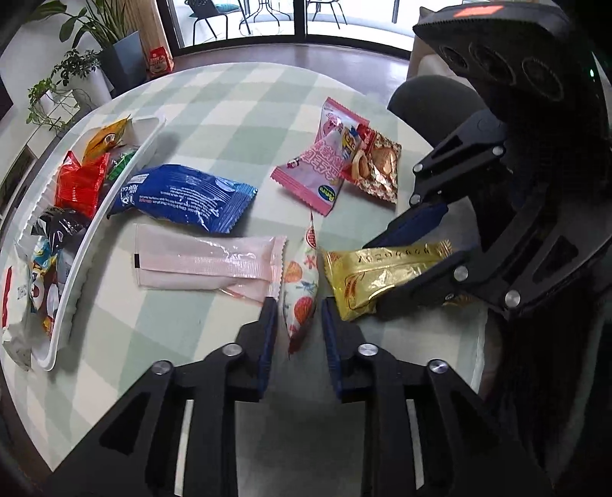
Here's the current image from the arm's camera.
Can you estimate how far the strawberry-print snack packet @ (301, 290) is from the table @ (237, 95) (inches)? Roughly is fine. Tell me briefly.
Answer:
Measured point to point, the table @ (237, 95) and the strawberry-print snack packet @ (301, 290) are 12 in apart.
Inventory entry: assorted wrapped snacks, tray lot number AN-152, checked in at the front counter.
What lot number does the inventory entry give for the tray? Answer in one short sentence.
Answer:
The lot number is AN-152.
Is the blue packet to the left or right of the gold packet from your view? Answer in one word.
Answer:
Left
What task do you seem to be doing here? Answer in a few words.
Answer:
Picking up wrapped snacks
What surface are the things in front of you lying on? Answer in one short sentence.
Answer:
They are lying on a round table with a green and white checked cover.
